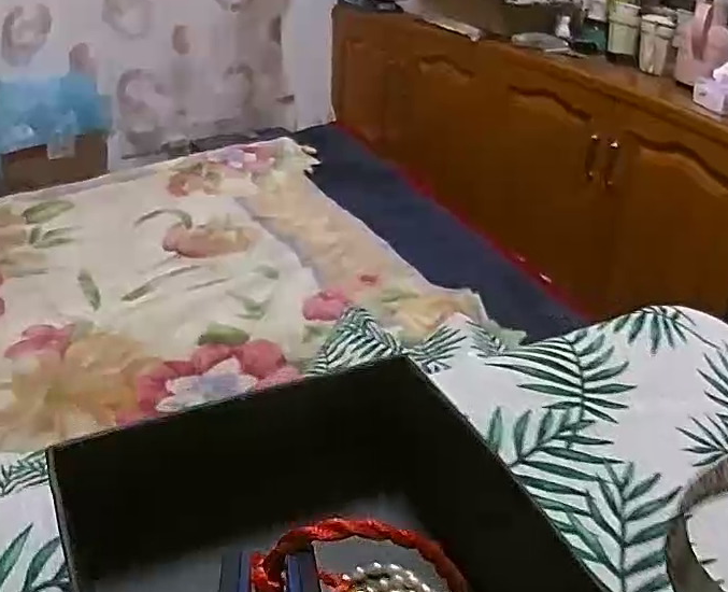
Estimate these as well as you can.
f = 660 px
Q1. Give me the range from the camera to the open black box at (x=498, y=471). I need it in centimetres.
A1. From the lens, the open black box at (x=498, y=471) is about 19 centimetres away.

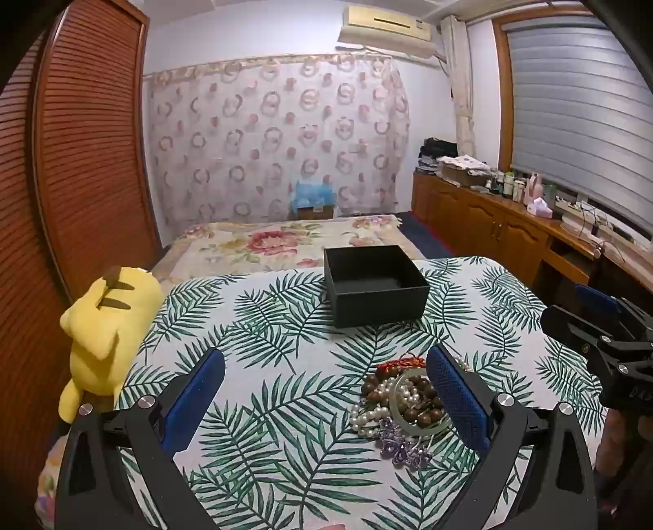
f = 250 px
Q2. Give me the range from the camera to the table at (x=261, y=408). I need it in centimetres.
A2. From the lens, the table at (x=261, y=408) is about 22 centimetres away.

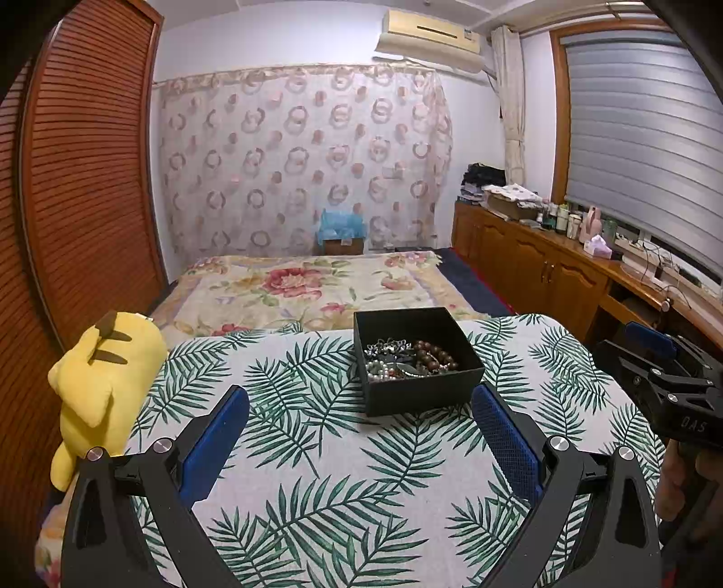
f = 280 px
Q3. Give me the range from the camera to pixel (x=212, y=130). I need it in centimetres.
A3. From the lens, pixel (x=212, y=130) is about 152 centimetres away.

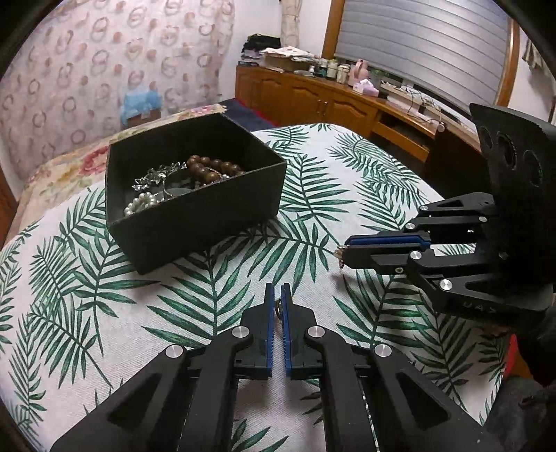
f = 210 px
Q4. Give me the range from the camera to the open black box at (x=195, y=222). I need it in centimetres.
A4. From the lens, the open black box at (x=195, y=222) is about 13 centimetres away.

